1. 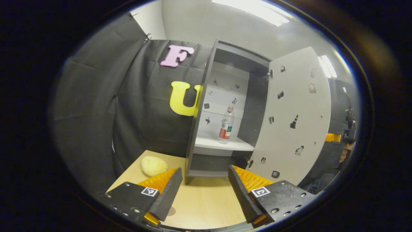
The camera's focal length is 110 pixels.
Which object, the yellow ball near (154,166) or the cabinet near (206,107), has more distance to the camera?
cabinet

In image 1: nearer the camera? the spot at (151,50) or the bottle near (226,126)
bottle near (226,126)

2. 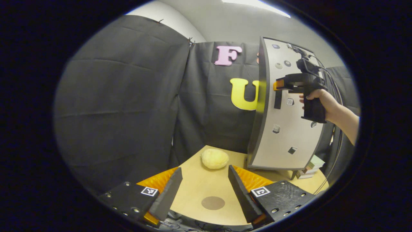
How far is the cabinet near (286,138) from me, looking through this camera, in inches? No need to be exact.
16

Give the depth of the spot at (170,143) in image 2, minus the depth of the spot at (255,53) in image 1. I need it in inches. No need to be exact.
23

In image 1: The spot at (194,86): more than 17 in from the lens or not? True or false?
true

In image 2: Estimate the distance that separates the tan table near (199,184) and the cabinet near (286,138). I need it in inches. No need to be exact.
21

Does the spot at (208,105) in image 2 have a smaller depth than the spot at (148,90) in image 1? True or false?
false

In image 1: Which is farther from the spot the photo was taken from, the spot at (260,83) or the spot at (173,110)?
spot at (173,110)

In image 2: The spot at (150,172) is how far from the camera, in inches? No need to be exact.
33

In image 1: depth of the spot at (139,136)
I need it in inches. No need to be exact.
32

